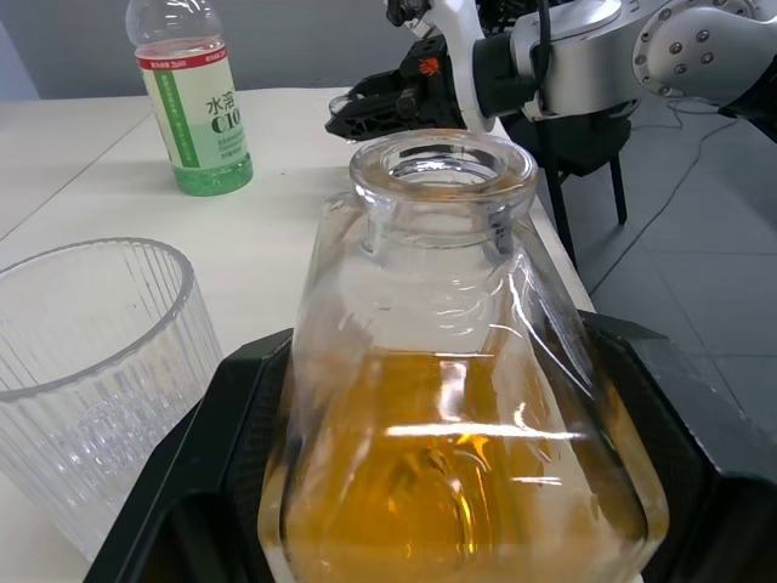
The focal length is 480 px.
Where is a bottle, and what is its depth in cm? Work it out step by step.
Pixel: (174, 33)
Opposite edges: (154, 102), (233, 84)
Apparent size = √((233 − 154)² + (102 − 84)²) = 81 px
Physical size ≈ 5.8 cm
Depth = focal length × physical size / apparent size = 480 × 5.8 / 81 = 34.4 cm
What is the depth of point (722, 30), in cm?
24.3
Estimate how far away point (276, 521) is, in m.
0.064
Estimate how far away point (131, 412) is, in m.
0.119
